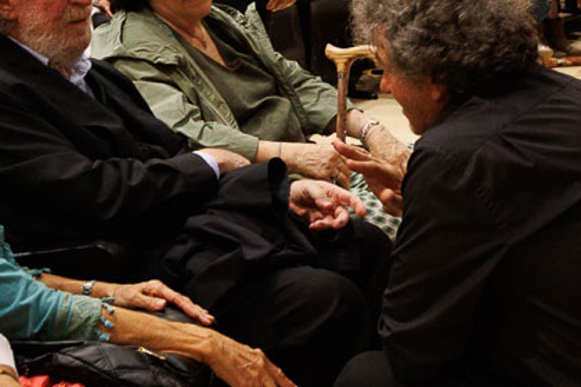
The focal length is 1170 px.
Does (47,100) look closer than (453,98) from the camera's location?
No

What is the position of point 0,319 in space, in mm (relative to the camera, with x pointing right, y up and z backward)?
(-438, -191, -1758)

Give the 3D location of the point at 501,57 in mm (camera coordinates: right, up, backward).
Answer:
(304, 197, -1681)

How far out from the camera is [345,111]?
2.70 m

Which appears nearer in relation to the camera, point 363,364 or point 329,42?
point 363,364

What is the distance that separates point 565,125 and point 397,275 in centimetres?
32

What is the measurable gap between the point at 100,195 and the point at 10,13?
1.32ft

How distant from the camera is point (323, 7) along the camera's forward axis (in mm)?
5120

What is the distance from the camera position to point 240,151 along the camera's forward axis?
2458 millimetres

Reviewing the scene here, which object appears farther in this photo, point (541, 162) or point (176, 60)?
point (176, 60)

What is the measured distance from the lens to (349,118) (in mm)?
2734

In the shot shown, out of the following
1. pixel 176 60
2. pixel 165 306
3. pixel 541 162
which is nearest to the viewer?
pixel 541 162

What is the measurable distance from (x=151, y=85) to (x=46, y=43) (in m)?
0.39

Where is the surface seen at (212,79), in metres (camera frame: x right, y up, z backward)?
(-0.18, 0.26, -2.66)

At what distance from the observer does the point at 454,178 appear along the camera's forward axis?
1596 millimetres

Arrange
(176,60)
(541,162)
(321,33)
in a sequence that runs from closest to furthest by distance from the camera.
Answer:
(541,162)
(176,60)
(321,33)

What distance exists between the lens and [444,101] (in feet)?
5.74

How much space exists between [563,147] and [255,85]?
49.2 inches

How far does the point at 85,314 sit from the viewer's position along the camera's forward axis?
180 centimetres

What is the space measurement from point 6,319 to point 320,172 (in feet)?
2.82

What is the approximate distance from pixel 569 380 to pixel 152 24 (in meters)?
1.34

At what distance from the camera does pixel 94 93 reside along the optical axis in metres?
2.34

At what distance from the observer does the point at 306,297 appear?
2.06 meters
